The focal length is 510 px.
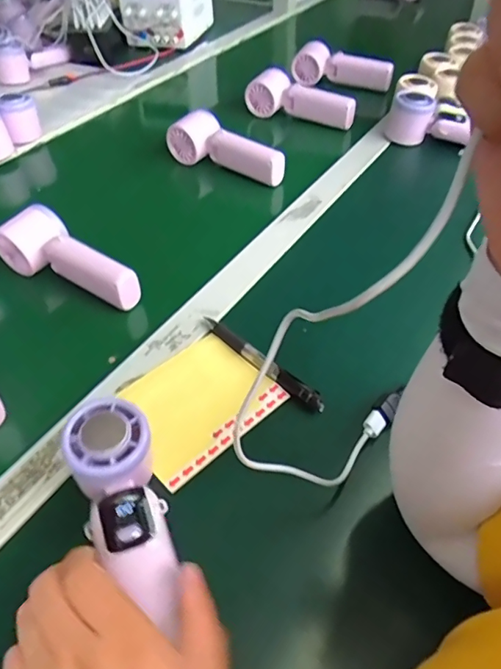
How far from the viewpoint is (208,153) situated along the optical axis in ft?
2.232

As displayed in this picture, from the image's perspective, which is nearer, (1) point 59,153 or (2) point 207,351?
(2) point 207,351

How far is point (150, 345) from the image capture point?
453 mm

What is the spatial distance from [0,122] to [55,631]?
0.674m

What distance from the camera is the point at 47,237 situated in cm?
51.4

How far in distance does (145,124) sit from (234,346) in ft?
2.886

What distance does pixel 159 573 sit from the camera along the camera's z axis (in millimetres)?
291

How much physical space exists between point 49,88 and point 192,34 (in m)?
0.341

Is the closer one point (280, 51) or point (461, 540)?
point (461, 540)

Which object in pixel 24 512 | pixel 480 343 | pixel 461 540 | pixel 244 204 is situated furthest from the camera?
pixel 244 204

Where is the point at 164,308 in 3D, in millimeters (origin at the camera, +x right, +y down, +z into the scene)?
(-143, -43, 843)

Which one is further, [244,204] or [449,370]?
[244,204]

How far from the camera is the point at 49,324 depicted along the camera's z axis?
0.564 meters

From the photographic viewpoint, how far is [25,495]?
0.358 m

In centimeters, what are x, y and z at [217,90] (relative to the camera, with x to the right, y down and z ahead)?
(-7.8, -58.0, 120.5)

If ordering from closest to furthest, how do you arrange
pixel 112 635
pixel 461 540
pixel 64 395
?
1. pixel 112 635
2. pixel 461 540
3. pixel 64 395

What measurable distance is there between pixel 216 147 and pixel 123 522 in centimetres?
51.4

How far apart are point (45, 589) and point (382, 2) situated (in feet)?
5.492

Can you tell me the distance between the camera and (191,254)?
2.576 ft

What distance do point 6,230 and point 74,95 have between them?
0.484 metres

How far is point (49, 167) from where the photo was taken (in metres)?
0.783

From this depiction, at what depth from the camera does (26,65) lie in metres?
0.918

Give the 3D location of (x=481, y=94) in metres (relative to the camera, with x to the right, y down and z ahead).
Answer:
(0.066, -0.068, 0.144)
